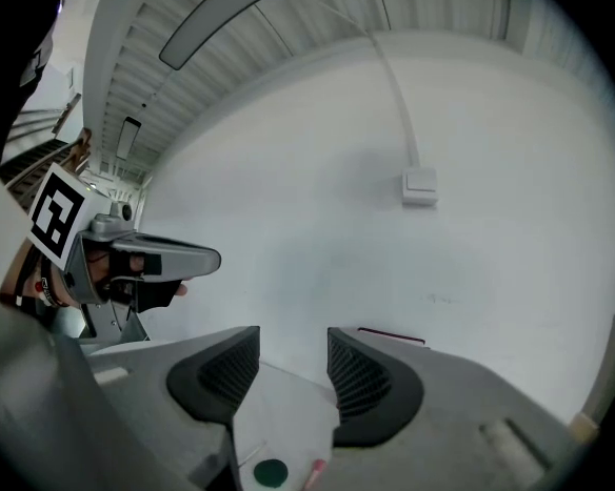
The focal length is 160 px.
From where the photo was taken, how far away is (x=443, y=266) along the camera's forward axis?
1.024 ft

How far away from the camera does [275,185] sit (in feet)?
1.796

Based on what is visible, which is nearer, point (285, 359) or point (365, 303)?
point (365, 303)

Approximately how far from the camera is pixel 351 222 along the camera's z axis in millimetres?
421

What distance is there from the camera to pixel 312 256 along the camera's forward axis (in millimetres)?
456

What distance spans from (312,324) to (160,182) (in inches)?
83.32

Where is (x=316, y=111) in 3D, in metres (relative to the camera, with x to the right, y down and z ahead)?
(0.042, -0.521, 0.517)

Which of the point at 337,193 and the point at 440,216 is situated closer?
the point at 440,216

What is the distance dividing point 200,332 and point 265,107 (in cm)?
121.4

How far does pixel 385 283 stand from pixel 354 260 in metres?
0.098

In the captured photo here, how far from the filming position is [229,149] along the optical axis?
0.730 m

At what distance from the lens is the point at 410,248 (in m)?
0.351

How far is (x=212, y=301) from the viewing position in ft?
2.045

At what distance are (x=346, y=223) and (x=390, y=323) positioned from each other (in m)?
0.281

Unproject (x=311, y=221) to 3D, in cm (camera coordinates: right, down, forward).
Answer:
(1.1, -7.2, 47.0)

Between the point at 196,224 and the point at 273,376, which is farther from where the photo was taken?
the point at 196,224

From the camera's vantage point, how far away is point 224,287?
0.595 metres
